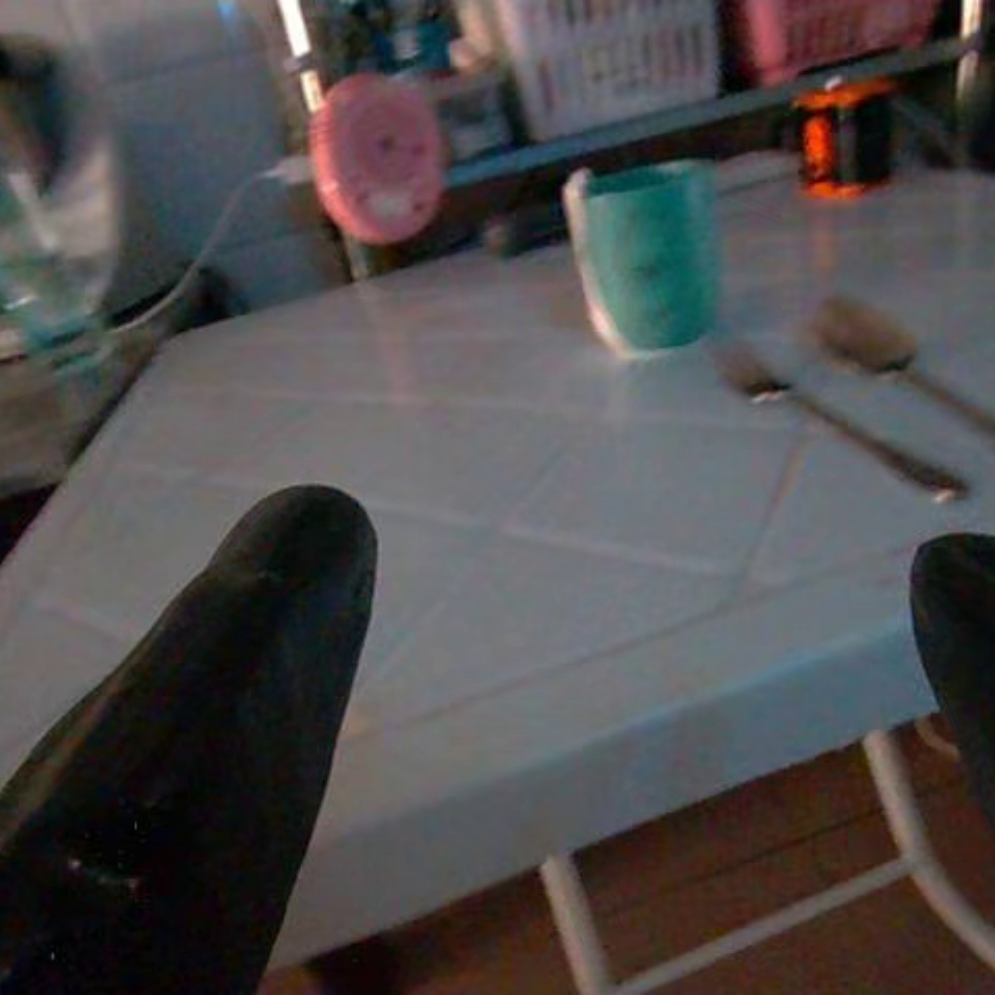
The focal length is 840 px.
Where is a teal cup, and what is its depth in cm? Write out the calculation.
Location: (645, 253)
Edge pixels: (578, 268), (716, 252)
Size in pixels = sqrt((716 - 578)^2 + (268 - 252)^2) = 139 px
True size: about 7.4 cm
Depth = focal length * true size / size in pixels = 840 * 7.4 / 139 = 44.7 cm
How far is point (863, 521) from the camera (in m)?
0.281
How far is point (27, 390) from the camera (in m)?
0.737
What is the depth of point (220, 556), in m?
0.083
